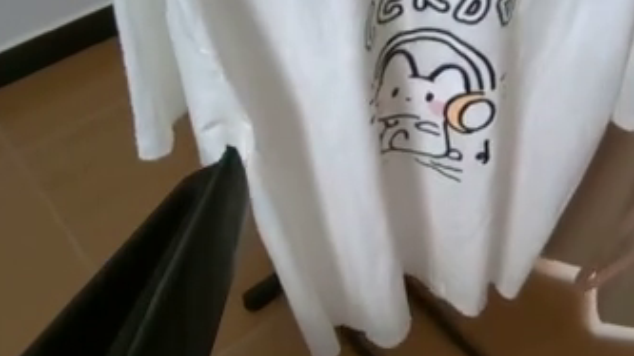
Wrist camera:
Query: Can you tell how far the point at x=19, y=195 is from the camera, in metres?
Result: 1.52 meters
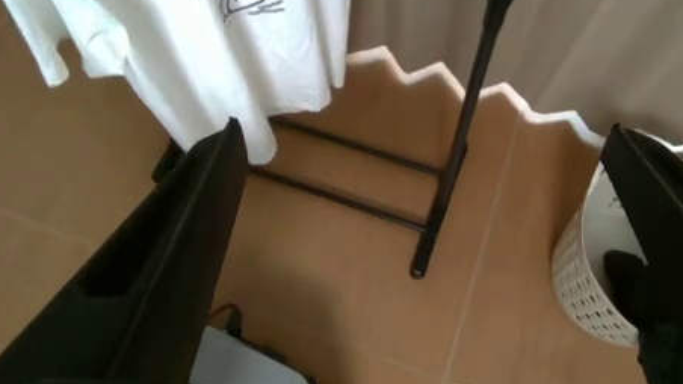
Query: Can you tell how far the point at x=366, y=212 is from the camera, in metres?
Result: 1.17 meters
